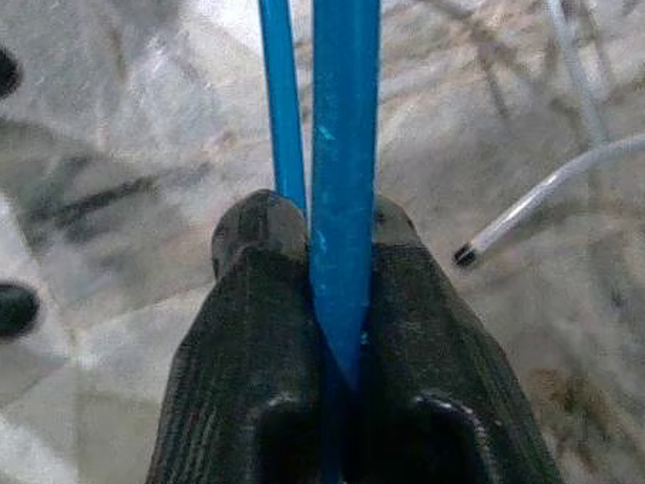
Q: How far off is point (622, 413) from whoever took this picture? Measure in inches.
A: About 37.8 in.
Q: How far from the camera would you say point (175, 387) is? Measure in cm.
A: It's about 6.1 cm away.
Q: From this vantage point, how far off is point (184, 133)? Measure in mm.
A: Roughly 751 mm.
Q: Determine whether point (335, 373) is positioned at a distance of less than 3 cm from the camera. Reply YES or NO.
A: NO
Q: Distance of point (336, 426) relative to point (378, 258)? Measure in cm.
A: roughly 2.0 cm
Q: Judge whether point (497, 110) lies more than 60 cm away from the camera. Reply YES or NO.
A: YES
